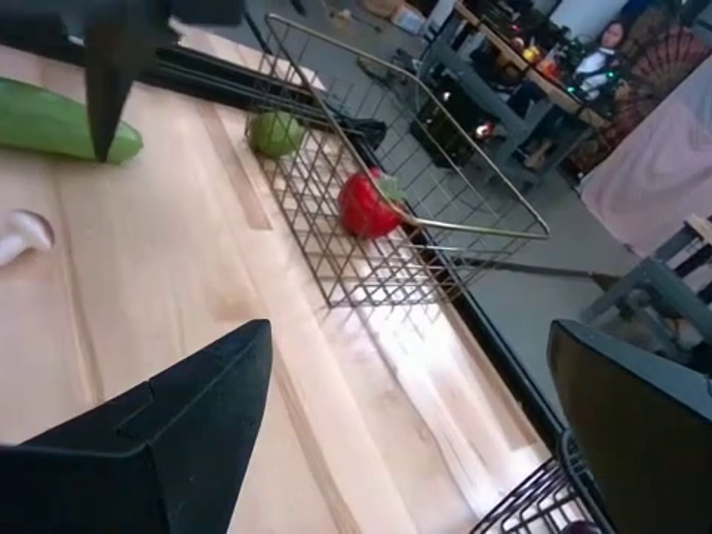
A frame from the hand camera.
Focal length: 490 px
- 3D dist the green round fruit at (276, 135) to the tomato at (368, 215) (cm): 13.0
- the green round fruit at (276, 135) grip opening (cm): 5.5
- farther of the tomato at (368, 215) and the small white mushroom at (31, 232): tomato
